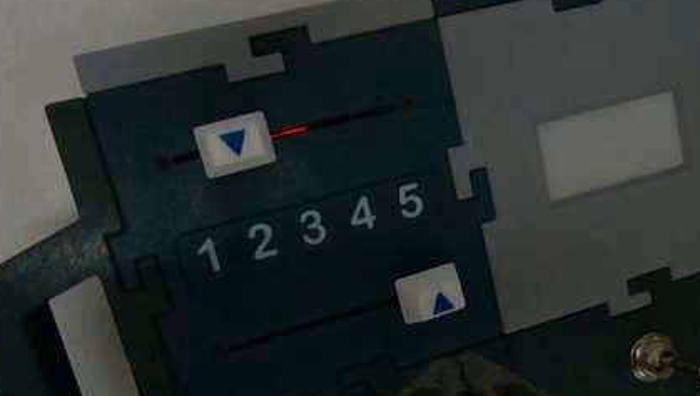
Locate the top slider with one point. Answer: (233, 144)
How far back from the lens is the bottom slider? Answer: ~0.205 m
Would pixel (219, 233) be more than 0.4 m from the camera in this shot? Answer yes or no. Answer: no
